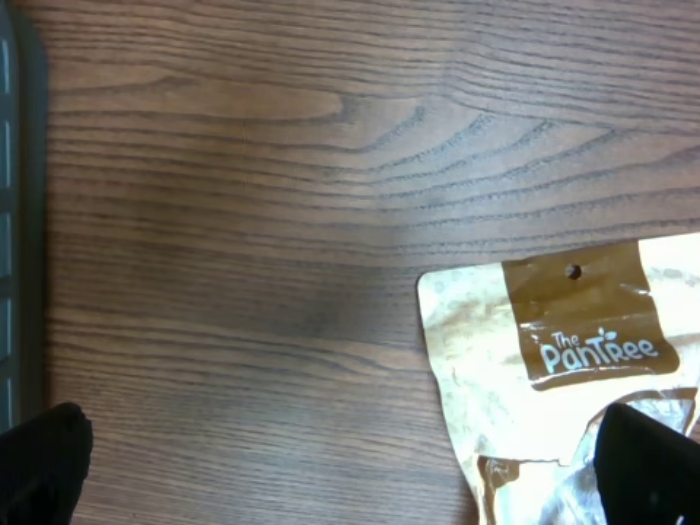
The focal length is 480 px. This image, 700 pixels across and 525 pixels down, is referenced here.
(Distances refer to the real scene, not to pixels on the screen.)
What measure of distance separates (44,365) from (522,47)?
0.966 ft

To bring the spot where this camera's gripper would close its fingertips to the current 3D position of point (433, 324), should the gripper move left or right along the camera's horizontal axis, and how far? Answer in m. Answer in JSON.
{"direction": "right", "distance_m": 0.047}

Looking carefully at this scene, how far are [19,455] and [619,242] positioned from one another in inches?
10.20

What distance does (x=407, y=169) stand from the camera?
0.236m

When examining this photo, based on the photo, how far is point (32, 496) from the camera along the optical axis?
3.04 inches

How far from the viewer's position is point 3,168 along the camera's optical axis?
0.598 ft

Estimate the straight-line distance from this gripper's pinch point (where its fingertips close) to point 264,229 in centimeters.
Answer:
15.8

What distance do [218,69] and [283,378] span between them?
0.160 m

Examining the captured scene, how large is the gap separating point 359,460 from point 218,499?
0.278 feet

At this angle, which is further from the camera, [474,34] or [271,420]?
[271,420]

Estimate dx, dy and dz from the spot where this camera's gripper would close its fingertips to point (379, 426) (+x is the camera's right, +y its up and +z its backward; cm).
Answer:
(2.0, -5.6, -16.5)

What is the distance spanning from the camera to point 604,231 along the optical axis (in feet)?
0.799

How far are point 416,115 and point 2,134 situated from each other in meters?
0.177

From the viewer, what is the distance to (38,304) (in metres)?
0.231

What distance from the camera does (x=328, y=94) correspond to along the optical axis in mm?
228

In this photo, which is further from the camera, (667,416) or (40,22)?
(667,416)

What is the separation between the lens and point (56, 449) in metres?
0.082

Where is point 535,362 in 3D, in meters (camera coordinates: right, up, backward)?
(0.094, -0.050, -0.241)

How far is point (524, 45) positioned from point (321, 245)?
0.136 metres

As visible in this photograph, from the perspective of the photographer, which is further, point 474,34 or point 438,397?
point 438,397

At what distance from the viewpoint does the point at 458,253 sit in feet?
0.799

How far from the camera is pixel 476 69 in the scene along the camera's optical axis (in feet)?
0.748

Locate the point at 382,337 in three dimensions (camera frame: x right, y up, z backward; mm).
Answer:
(17, -40, -251)

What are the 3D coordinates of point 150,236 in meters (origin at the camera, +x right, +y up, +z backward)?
(-0.102, 0.013, -0.239)

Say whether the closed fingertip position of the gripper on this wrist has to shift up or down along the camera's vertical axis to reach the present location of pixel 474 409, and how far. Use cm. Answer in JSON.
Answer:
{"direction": "down", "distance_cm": 4.1}
